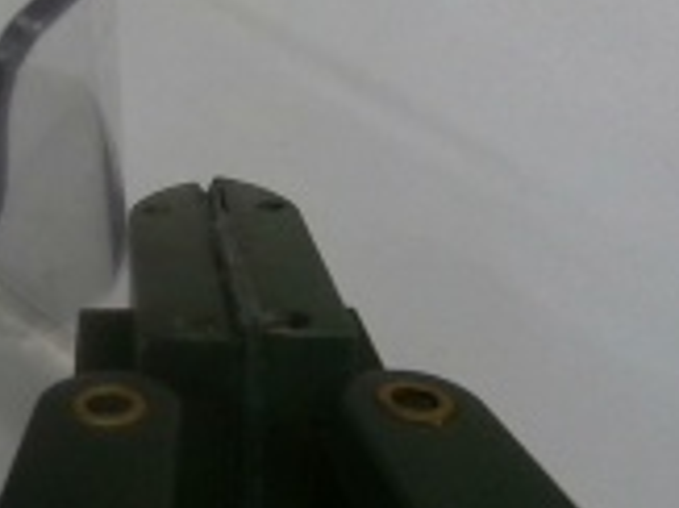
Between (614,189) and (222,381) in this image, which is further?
(614,189)

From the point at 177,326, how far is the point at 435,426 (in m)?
0.02

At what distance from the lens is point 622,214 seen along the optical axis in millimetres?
173

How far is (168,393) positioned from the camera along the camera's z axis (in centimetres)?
7.3

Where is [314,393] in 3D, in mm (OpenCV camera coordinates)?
(-3, 12, 81)

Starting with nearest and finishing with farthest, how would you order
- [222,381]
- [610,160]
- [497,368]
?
[222,381] < [497,368] < [610,160]

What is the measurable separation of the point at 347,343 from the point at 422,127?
0.320 feet

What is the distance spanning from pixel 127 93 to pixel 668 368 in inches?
4.04

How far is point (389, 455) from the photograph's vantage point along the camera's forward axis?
69 millimetres

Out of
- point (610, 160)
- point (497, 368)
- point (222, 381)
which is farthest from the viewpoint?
point (610, 160)

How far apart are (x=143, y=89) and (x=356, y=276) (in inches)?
2.08

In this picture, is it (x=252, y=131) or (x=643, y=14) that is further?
(x=643, y=14)

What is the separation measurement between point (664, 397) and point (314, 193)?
0.06m

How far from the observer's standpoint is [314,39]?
0.18 m

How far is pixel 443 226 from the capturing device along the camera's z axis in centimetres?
16.6

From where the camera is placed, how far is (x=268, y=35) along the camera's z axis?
17.7 cm

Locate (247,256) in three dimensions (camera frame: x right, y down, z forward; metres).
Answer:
(-0.010, 0.000, 0.093)

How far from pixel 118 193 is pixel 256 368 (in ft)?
0.29

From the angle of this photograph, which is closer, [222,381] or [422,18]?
[222,381]

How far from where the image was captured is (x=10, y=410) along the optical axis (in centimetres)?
13.8

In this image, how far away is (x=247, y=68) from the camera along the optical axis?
17.3cm

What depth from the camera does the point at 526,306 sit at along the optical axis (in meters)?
0.16

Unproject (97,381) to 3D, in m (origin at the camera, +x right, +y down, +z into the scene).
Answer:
(-0.020, 0.011, 0.074)
